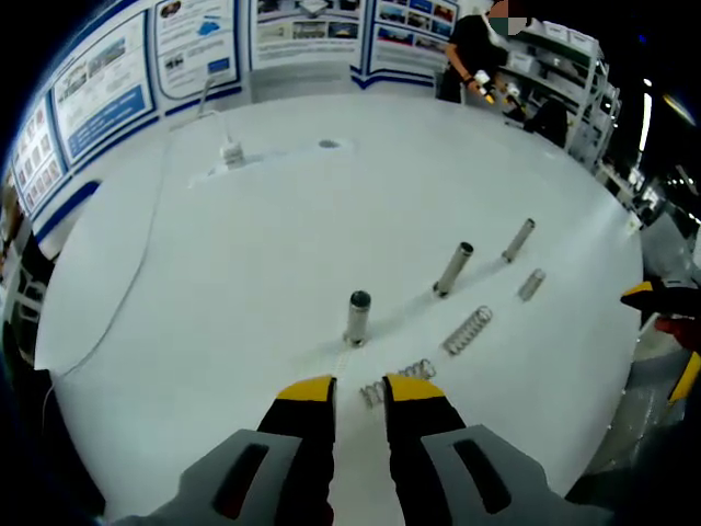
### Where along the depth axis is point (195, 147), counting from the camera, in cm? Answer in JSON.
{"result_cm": 39.7}

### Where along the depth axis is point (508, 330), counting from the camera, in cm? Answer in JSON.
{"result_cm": 17.4}

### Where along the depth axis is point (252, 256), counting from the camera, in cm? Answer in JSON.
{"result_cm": 20.8}

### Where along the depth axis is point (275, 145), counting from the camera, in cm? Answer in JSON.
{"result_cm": 37.1}

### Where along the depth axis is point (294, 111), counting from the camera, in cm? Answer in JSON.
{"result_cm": 54.1}

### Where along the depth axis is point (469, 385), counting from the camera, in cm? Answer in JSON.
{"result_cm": 14.5}

